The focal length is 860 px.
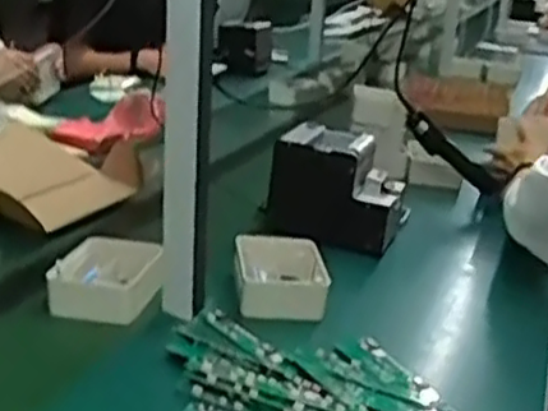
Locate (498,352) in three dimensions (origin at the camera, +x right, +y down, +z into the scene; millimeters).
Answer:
(301, 198, 1137)

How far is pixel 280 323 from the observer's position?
1009 mm

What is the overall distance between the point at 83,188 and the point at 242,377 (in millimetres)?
738

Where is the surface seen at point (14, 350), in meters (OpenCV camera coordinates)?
(-0.318, 0.178, 1.065)

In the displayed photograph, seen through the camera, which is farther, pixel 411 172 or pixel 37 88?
pixel 37 88

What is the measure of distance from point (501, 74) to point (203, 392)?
2.097 metres

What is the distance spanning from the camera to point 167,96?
3.110 feet

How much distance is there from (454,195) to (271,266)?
2.131 feet

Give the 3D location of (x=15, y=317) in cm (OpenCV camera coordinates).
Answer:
(-31.5, 13.7, 106.2)

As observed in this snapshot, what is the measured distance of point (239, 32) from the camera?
8.560ft

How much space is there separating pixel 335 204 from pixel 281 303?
305 millimetres

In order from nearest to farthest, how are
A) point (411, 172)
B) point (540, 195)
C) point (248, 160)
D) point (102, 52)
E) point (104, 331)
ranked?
point (104, 331), point (540, 195), point (248, 160), point (411, 172), point (102, 52)

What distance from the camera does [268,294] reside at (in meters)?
1.011

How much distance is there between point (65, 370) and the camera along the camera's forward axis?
3.462 ft

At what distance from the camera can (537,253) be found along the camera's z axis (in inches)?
48.55

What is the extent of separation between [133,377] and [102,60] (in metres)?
1.793

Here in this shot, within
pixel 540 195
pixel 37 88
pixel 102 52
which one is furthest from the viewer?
pixel 102 52

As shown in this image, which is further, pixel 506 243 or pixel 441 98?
pixel 441 98

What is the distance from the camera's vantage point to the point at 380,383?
34.54 inches

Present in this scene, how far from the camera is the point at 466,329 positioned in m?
1.121

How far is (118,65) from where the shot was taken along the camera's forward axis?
8.232ft

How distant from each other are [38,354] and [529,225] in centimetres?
67.2

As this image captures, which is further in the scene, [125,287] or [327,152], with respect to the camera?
[327,152]
